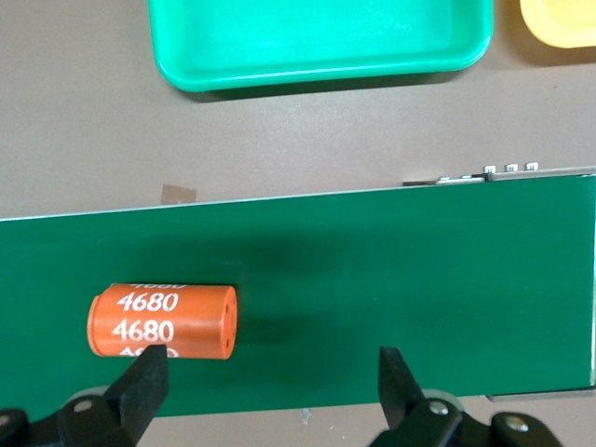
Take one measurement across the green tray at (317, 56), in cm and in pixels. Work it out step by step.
Actual span ≈ 24.9 cm
Edge pixels: (153, 46), (488, 46)
Span in the image = 488 − 153 = 335 px
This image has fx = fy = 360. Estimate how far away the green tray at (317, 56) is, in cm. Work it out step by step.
Distance from the camera = focal length × actual span ÷ span in the image = 360 × 24.9 ÷ 335 = 26.8 cm
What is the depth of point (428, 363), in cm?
24.7
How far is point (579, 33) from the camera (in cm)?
26.2
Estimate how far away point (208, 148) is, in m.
0.300
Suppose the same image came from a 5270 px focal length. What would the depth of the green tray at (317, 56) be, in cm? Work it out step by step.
Distance from the camera = focal length × actual span ÷ span in the image = 5270 × 24.9 ÷ 335 = 391.7 cm
